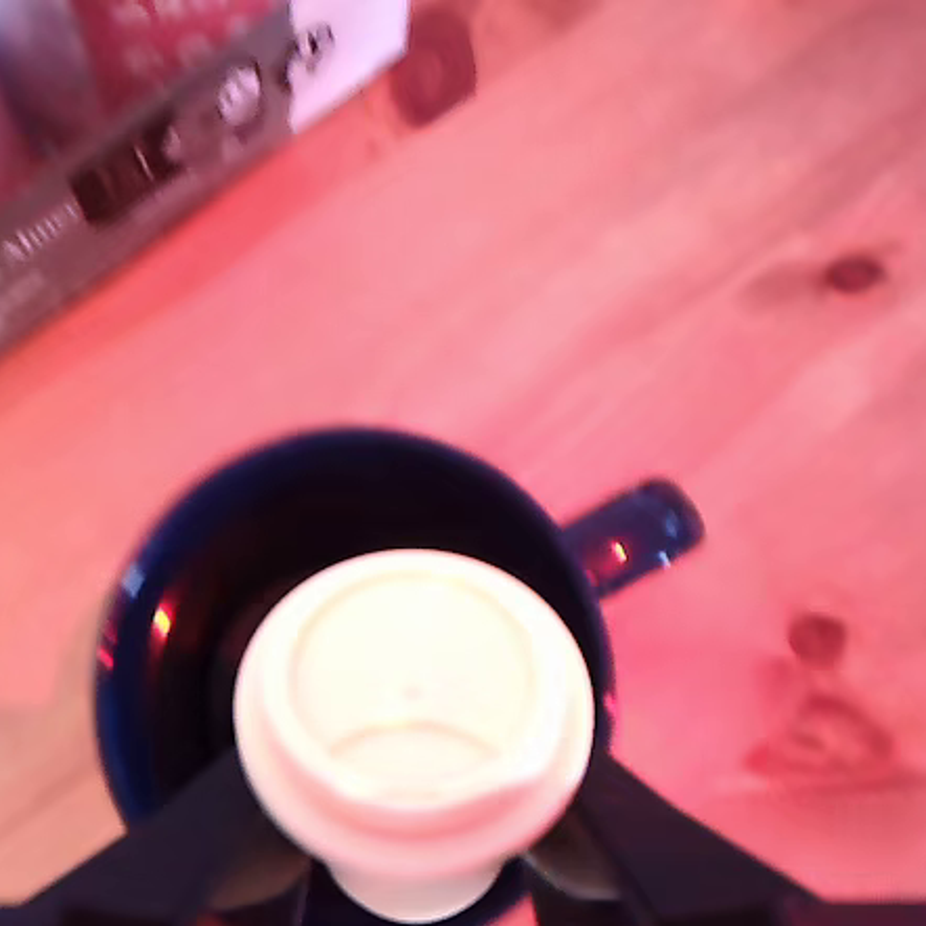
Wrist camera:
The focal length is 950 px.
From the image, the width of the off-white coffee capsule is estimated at 35 millimetres.
